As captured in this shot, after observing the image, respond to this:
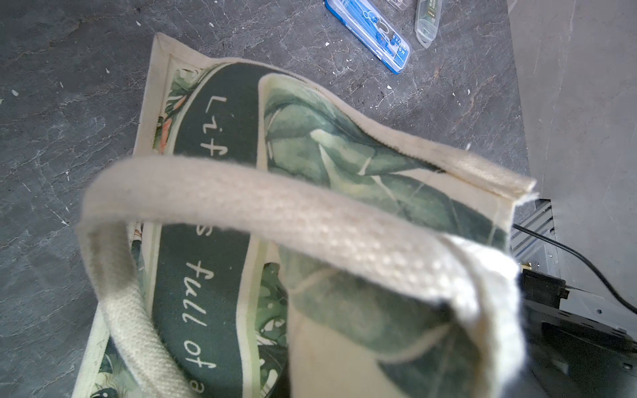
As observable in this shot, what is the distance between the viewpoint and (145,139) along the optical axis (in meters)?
0.242

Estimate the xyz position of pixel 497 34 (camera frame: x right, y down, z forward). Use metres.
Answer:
(0.388, -0.318, 0.477)

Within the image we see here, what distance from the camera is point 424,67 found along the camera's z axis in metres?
0.397

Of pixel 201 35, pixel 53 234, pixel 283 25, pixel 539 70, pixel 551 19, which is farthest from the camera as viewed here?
pixel 539 70

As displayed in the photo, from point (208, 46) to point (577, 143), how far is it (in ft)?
2.572

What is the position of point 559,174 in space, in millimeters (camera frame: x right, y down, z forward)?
(613, -42, 562)

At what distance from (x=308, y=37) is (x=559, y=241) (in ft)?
2.657

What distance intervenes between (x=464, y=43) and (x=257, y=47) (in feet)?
1.336

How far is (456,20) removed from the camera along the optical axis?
0.425 metres

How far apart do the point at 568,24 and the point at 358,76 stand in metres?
0.505

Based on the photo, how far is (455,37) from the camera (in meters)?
0.425

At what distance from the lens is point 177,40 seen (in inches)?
9.84

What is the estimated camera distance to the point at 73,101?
0.218m

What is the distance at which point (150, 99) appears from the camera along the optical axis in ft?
0.795

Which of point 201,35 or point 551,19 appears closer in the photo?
point 201,35

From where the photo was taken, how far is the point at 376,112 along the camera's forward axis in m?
0.360

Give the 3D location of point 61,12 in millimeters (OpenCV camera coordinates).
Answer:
(-245, -161, 212)

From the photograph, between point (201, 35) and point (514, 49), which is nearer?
point (201, 35)

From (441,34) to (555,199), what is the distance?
521mm

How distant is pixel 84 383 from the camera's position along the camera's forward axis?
0.227m

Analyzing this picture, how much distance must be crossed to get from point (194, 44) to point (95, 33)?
0.290 ft

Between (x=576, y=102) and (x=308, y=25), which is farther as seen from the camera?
(x=576, y=102)

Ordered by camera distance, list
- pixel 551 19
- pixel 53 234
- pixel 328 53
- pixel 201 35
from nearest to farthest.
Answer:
1. pixel 53 234
2. pixel 201 35
3. pixel 328 53
4. pixel 551 19
